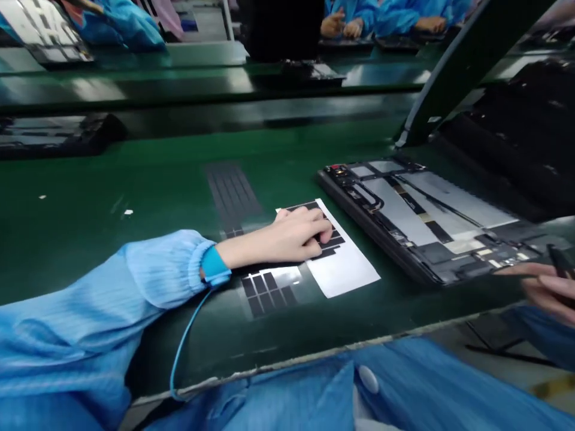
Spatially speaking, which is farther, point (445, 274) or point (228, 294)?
point (228, 294)

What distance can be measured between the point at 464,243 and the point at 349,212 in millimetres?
121

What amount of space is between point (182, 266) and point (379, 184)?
0.27 m

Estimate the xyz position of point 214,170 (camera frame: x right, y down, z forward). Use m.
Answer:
(-0.130, -0.105, 0.329)

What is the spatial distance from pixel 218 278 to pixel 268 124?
1.09m

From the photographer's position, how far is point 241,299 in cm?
20.3

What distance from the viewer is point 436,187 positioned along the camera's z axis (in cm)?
25.4

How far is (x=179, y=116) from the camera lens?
2.934 ft

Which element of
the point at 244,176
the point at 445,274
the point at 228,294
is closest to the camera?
the point at 445,274

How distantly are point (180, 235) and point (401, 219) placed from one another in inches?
9.52

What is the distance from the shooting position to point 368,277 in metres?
0.22

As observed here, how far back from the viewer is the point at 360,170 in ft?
0.96

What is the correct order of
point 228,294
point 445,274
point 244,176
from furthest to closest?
point 244,176
point 228,294
point 445,274

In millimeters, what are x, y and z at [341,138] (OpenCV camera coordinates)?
(295, -564, 1032)

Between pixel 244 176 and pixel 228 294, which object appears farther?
pixel 244 176

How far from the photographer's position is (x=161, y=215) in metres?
0.27

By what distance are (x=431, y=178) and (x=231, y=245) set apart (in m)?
0.30

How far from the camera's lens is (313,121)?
0.99 m

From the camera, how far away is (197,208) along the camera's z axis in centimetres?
27.6

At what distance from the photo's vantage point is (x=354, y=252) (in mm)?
236

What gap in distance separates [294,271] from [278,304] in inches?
1.90

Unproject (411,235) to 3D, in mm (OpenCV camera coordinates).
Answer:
(129, 27, 194)
